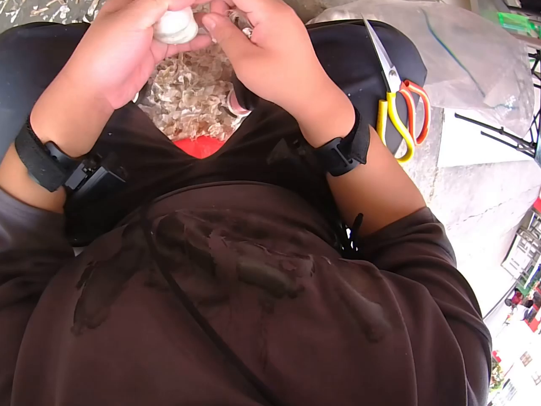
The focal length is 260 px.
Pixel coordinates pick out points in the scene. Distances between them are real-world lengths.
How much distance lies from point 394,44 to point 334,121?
0.496ft

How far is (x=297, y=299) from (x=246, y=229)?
8.8cm

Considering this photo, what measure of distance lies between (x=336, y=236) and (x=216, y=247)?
0.162 metres

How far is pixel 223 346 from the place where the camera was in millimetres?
134

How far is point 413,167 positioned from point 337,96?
0.983 meters

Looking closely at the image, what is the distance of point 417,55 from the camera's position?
25.8 centimetres

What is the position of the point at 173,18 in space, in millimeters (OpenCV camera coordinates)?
(-66, -139, 149)

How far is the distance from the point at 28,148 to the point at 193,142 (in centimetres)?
50.7

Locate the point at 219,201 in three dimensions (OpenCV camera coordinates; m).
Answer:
(-0.049, -0.001, 0.249)

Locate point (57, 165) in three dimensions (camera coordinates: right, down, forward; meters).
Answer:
(-0.157, -0.030, 0.145)

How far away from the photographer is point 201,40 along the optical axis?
0.642ft

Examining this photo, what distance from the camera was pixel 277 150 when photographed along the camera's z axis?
272mm

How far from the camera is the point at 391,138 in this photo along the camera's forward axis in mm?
291

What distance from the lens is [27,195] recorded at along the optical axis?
137 millimetres

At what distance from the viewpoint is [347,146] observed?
0.225 m

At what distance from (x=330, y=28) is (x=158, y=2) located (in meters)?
0.214

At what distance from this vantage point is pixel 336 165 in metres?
0.238

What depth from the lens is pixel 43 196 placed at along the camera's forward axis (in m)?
0.150
